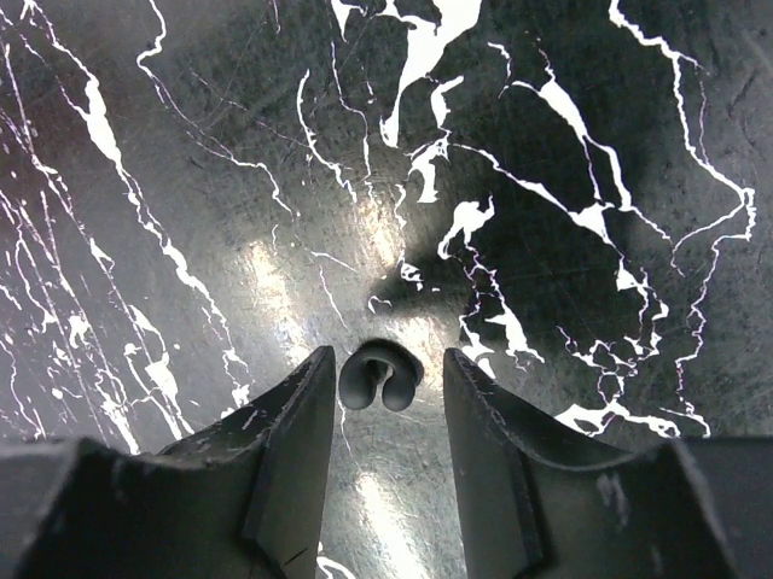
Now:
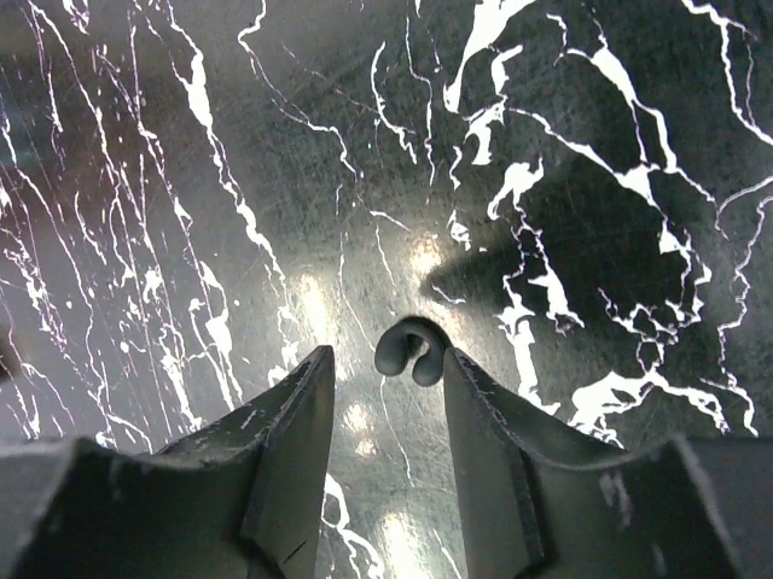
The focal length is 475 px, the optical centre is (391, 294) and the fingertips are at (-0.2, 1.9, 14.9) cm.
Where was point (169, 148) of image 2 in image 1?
[74, 185]
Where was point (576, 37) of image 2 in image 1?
[521, 68]
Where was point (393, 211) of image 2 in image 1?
[336, 251]
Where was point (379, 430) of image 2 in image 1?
[345, 465]
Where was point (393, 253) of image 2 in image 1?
[341, 295]
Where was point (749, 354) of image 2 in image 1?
[705, 383]
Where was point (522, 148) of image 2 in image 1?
[470, 186]
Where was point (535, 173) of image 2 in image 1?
[485, 211]
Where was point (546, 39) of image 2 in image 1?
[488, 69]
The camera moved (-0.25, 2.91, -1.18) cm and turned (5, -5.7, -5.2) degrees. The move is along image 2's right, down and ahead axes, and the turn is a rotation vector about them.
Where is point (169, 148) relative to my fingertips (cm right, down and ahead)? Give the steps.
Same point in image 1: (74, 185)
Lens distortion: small
Corrected for the turn = (74, 185) rotated by (-5, 5.7, 5.2) degrees = (151, 209)
Parallax in y = 209 - 148 = 61 px
Pixels from centre = 209 - 294 = -85 px
Depth = (focal length * move down - pixels from centre * move ahead) / parallax = (475 * 2.91 - (-85) * (-1.18)) / 61 = (1382.25 - 100.3) / 61 = 1281.95 / 61 = 21.0 cm
Right of the camera = (x - centre x) * depth / focal length = (169 - 391) * 21.0 / 475 = -9.8 cm
Down from the camera = (y - centre y) * depth / focal length = (148 - 294) * 21.0 / 475 = -6.5 cm
From the fingertips = (right, down, depth) - fingertips = (-9.8, -6.5, 21.0) - (-0.2, 1.9, 14.9) = (-9.6, -8.4, 6.1) cm
Is that point where the fingertips would close? no
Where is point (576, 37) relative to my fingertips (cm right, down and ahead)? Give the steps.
Same point in image 1: (521, 68)
Lens distortion: small
Corrected for the turn = (521, 68) rotated by (-5, 5.7, 5.2) degrees = (586, 125)
Parallax in y = 125 - 37 = 88 px
Pixels from centre = 125 - 294 = -169 px
Depth = (focal length * move down - pixels from centre * move ahead) / parallax = (475 * 2.91 - (-169) * (-1.18)) / 88 = (1382.25 - 199.42) / 88 = 1182.83 / 88 = 13.4 cm
Right of the camera ≈ 5.3 cm
Down from the camera ≈ -7.4 cm
From the fingertips = (right, down, depth) - fingertips = (5.3, -7.4, 13.4) - (-0.2, 1.9, 14.9) = (5.5, -9.3, -1.5) cm
Is that point where the fingertips would close? no
